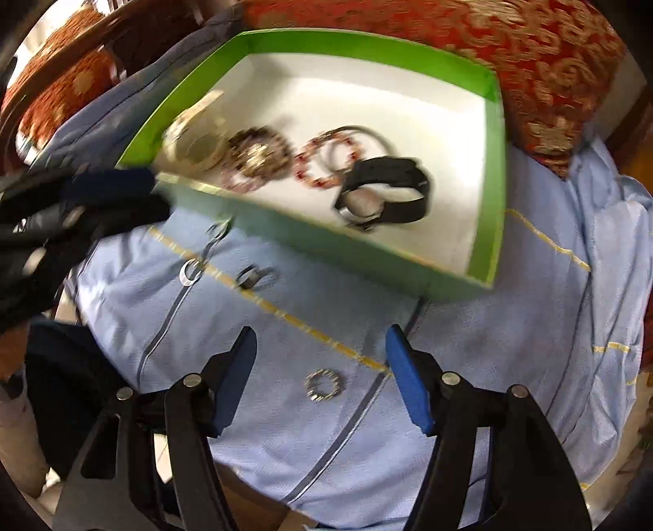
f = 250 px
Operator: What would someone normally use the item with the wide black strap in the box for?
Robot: It looks like a wristwatch, which is worn to tell the time.
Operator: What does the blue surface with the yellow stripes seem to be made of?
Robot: It seems to be made of woven fabric.
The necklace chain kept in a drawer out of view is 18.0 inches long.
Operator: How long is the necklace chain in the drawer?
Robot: 18.0 inches
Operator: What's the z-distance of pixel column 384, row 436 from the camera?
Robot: Its depth is about 16.2 centimetres.
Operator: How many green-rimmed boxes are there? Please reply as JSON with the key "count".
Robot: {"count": 1}
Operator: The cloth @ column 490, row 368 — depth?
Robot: About 16.2 centimetres.
